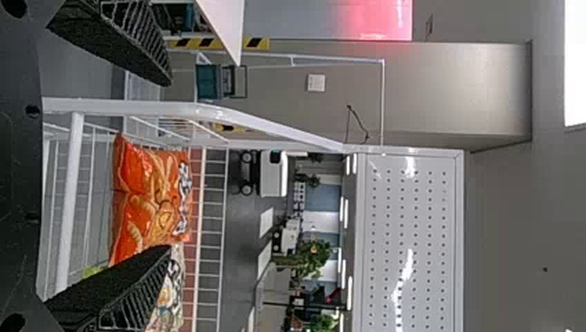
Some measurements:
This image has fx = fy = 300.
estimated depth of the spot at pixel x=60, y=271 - 1 foot.
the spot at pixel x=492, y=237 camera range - 8 feet.
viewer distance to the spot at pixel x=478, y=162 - 9 feet.
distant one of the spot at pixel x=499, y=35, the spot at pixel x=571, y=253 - The spot at pixel x=499, y=35.
